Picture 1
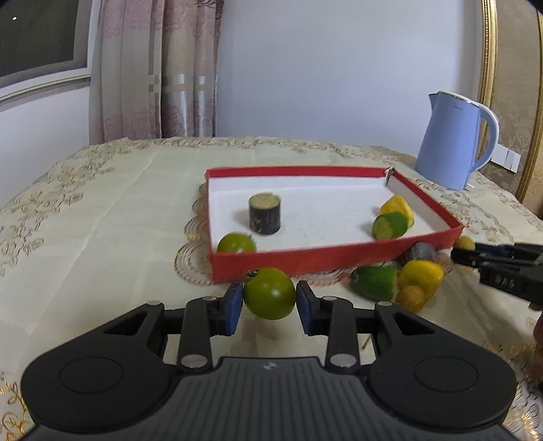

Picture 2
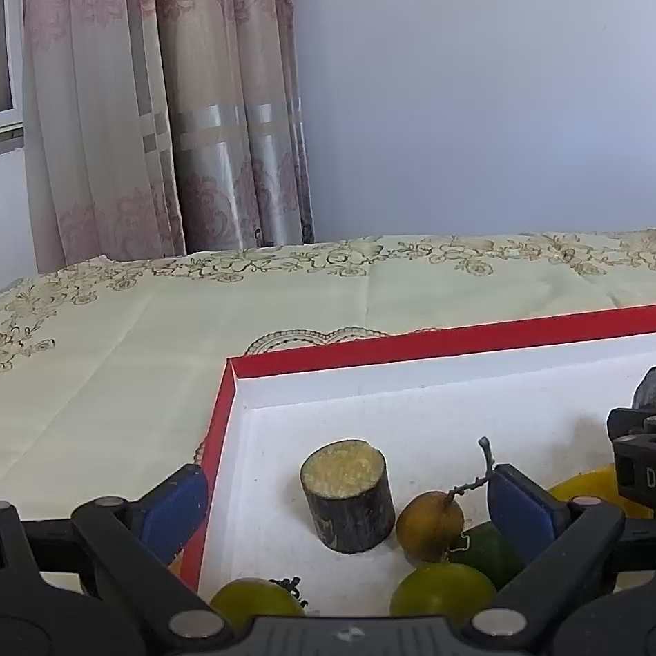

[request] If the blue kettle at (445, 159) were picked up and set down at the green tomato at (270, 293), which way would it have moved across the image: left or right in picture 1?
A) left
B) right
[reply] A)
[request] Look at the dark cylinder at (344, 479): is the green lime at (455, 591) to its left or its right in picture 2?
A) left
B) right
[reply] B)
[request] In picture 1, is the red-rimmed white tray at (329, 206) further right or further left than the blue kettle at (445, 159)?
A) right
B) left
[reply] B)
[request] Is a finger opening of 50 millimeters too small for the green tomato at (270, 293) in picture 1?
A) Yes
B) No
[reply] B)
